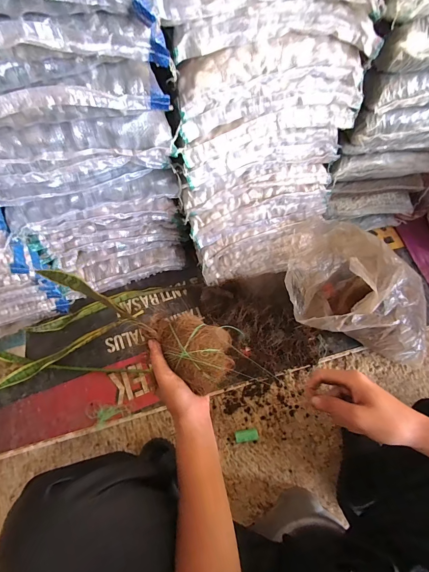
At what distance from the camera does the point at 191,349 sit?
15.62 inches

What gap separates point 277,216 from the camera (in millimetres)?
710

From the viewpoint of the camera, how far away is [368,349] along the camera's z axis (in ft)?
2.497

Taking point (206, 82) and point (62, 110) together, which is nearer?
point (62, 110)

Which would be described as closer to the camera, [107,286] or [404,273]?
[404,273]

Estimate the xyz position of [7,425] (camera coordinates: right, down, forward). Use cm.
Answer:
(-46.3, 31.4, 68.8)

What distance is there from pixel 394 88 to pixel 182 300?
0.645 m

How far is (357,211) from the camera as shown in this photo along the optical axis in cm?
83.0

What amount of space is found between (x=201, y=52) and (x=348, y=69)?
0.795 feet

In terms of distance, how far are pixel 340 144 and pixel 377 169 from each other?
0.116 metres

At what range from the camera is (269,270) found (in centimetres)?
83.6

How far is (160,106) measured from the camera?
1.463 feet

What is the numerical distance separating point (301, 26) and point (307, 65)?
0.157 ft

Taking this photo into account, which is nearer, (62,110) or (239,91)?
(62,110)

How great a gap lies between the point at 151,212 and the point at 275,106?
31.8 cm

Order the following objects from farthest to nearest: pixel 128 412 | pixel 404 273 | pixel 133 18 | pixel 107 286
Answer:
pixel 107 286 → pixel 128 412 → pixel 404 273 → pixel 133 18

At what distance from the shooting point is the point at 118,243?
75.4 cm

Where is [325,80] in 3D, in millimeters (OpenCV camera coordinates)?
(183, -337, 512)

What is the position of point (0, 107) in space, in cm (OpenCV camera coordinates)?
(-26.6, -22.2, 40.2)

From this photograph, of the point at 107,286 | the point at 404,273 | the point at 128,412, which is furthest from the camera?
the point at 107,286

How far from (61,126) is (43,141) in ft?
0.105

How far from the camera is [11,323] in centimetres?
77.4

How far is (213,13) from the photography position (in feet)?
1.390
